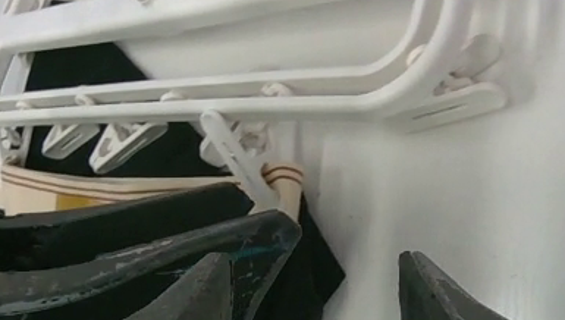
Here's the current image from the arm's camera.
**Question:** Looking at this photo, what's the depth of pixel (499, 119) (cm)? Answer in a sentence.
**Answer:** Relative to the camera, pixel (499, 119) sits at a depth of 24.3 cm.

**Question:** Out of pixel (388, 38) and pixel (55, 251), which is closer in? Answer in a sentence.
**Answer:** Looking at pixel (388, 38) and pixel (55, 251), the camera sits closer to pixel (55, 251).

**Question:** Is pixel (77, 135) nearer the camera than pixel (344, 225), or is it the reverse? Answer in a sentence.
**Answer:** In this photo, of pixel (77, 135) and pixel (344, 225), the one closer to the camera is pixel (344, 225).

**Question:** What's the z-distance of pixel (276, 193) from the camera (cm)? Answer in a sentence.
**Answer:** Measured from the camera, pixel (276, 193) is 27.1 cm away.

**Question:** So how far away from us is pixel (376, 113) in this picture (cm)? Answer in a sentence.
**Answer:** Pixel (376, 113) is at a depth of 22.1 cm.

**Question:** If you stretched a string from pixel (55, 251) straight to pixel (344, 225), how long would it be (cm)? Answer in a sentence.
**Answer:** From pixel (55, 251) to pixel (344, 225) it is 12.2 cm.

